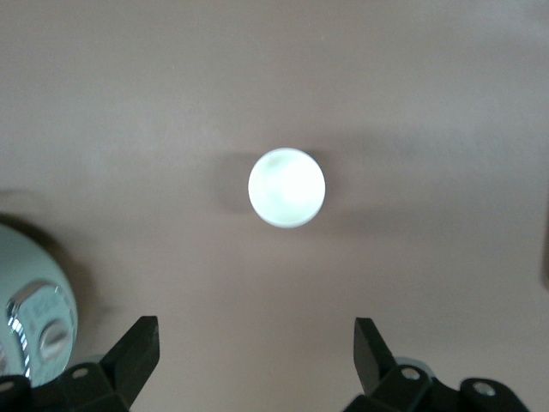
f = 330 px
How much distance separates the camera from the cup located at (287, 188) in centimeters? Just the number.
Answer:
34.6
between the surface at (455, 390) and the surface at (515, 251) which is further from camera
Answer:
surface at (515, 251)
From the camera, how far is the surface at (181, 87) in centimeters? Just the number.
Answer:
38.9
Depth estimate for the surface at (267, 244), please. (Unit: centimeters) Just the number.
Answer:
43.0
Calculate the distance from the cup located at (287, 188) to the surface at (181, 87). (Unit: centimeters) Just the number.
Answer:
17.9
